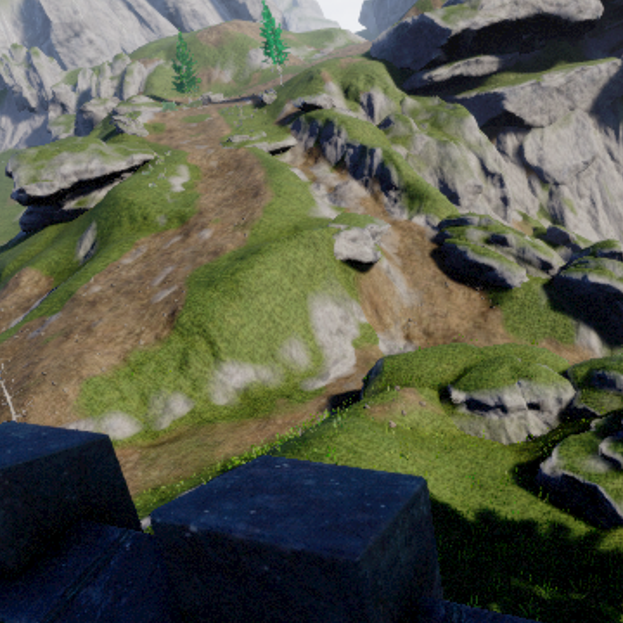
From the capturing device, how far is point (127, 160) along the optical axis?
2169 inches

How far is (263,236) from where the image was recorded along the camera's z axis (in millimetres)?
39330

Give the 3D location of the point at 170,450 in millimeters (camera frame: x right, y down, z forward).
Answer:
(-6690, 6518, 27032)

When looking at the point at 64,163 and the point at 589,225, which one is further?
the point at 589,225

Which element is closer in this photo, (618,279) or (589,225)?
(618,279)

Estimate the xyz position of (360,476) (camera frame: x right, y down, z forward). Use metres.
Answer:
(0.35, 1.15, 4.00)

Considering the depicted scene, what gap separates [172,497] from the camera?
23.3m

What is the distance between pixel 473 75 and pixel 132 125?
1640 inches

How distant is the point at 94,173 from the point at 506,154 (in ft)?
154

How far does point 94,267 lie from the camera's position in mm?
40646

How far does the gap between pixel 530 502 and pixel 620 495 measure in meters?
2.90

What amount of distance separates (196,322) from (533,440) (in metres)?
18.9

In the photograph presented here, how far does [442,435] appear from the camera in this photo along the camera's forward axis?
2355 cm

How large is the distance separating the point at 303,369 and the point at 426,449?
38.9 feet

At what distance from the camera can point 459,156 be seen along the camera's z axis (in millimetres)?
57459

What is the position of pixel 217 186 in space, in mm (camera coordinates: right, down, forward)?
(-8376, -11243, 48647)

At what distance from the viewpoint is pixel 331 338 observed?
34.8 metres

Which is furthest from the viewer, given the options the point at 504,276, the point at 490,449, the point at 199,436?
the point at 504,276

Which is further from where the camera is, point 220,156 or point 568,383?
point 220,156

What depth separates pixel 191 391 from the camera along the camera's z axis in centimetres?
3062

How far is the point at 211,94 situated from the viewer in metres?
76.1

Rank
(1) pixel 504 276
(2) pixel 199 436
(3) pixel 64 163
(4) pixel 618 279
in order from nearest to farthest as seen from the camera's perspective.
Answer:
1. (2) pixel 199 436
2. (4) pixel 618 279
3. (1) pixel 504 276
4. (3) pixel 64 163

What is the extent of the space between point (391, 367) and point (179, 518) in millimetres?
24081
